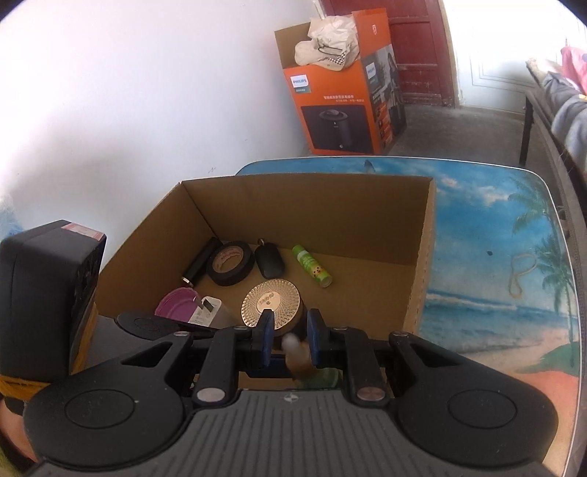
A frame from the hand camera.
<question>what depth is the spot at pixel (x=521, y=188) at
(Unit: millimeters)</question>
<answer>Its depth is about 281 mm.</answer>
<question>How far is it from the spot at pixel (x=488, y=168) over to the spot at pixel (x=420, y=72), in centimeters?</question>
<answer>Around 152.8 cm, point to point.</answer>
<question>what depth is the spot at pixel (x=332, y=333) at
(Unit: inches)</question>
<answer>The spot at pixel (x=332, y=333) sits about 3.9 in away.</answer>
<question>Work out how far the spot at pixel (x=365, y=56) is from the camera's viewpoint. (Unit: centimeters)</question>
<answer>About 88.7 cm.</answer>
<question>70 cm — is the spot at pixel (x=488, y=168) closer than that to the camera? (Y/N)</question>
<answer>Y</answer>
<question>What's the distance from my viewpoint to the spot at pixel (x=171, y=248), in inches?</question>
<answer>13.2 in.</answer>
